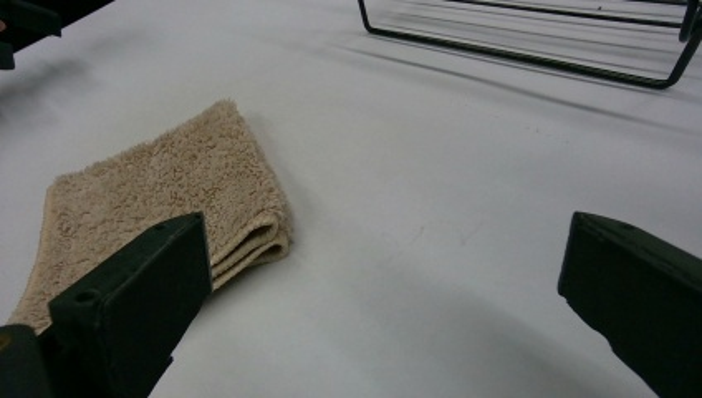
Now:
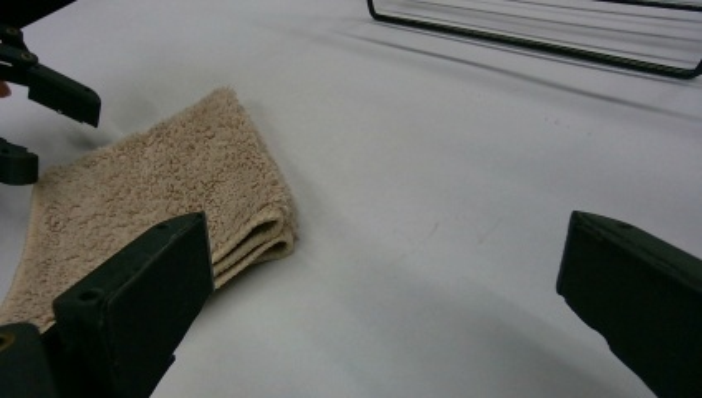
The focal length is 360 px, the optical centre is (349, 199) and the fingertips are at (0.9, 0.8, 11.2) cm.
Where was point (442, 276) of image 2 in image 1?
[427, 276]
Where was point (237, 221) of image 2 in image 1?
[236, 226]
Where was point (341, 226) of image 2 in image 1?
[334, 230]
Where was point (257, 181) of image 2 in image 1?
[254, 188]
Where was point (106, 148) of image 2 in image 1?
[115, 158]
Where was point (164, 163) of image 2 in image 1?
[169, 171]
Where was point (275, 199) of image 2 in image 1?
[270, 205]
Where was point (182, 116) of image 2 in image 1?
[186, 127]
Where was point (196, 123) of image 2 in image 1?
[198, 134]
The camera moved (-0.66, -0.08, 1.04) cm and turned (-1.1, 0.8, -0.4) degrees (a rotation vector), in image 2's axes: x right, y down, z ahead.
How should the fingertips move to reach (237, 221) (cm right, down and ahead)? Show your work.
Match in image 1: (236, 226)
Lens distortion: small
Without the rotation = (236, 226) rotated by (1.1, -0.8, 0.4) degrees = (230, 218)
Disparity in x = 230 - 237 = -7 px, too small to triangulate
Estimated depth: about 15.2 cm
Right of the camera = (x - centre x) * depth / focal length = (237 - 349) * 15.2 / 360 = -4.7 cm
Down from the camera = (y - centre y) * depth / focal length = (221 - 199) * 15.2 / 360 = 0.9 cm
From the fingertips = (right, down, depth) - fingertips = (-4.7, 0.9, 15.2) - (0.9, 0.8, 11.2) = (-5.6, 0.1, 4.0) cm
Between the fingers? no
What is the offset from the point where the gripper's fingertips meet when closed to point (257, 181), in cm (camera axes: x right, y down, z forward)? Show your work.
Match in image 1: (254, 188)
Lens distortion: small
Without the rotation = (254, 188) rotated by (1.1, -0.8, 0.4) degrees = (249, 180)
Disparity in x = 249 - 257 = -8 px, too small to triangulate
Estimated depth: about 16.9 cm
Right of the camera = (x - centre x) * depth / focal length = (257 - 349) * 16.9 / 360 = -4.3 cm
Down from the camera = (y - centre y) * depth / focal length = (181 - 199) * 16.9 / 360 = -0.8 cm
From the fingertips = (right, down, depth) - fingertips = (-4.3, -0.8, 16.9) - (0.9, 0.8, 11.2) = (-5.2, -1.6, 5.7) cm
Between the fingers? no
